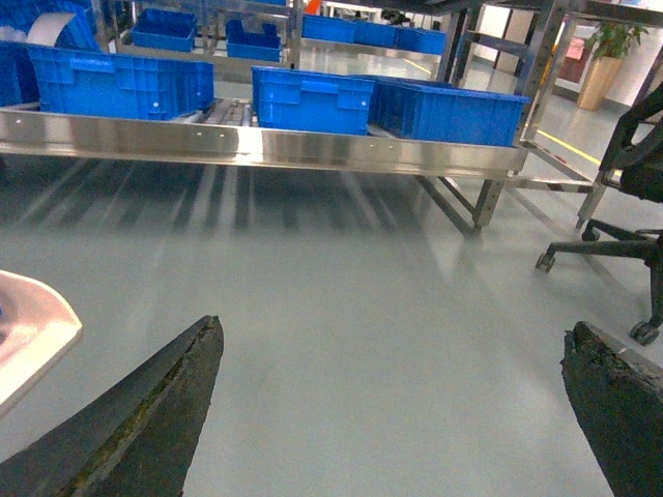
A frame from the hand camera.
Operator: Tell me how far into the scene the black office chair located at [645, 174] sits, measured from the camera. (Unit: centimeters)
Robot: Its depth is about 115 cm.
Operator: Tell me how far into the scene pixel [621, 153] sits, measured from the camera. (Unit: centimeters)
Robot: Its depth is about 122 cm.
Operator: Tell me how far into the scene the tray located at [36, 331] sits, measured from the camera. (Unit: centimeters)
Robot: Its depth is about 23 cm.
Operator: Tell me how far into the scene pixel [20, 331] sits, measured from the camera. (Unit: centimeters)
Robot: Its depth is about 27 cm.
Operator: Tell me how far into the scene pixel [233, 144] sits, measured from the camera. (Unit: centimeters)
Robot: Its depth is about 112 cm.
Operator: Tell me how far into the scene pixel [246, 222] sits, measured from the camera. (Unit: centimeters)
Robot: Its depth is about 134 cm.
